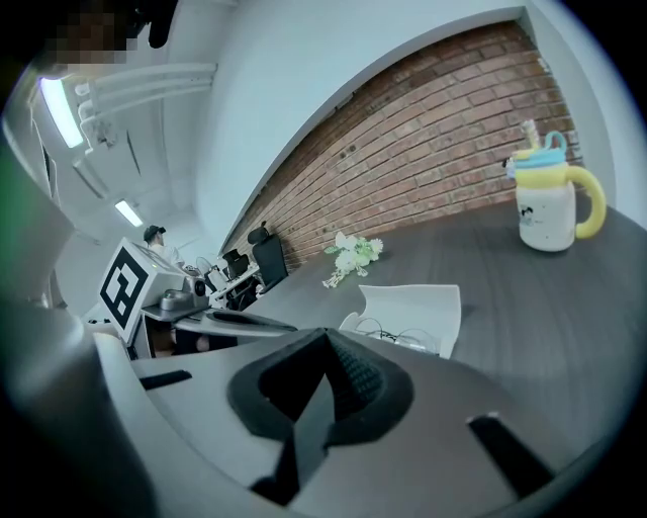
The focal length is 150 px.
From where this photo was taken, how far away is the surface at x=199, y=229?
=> 344.4 cm
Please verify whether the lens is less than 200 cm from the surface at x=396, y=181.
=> Yes
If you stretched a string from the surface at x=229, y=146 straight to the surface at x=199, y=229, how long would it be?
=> 350.0 cm
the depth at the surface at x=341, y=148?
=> 71.4 cm
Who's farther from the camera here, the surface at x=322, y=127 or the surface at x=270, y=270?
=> The surface at x=270, y=270
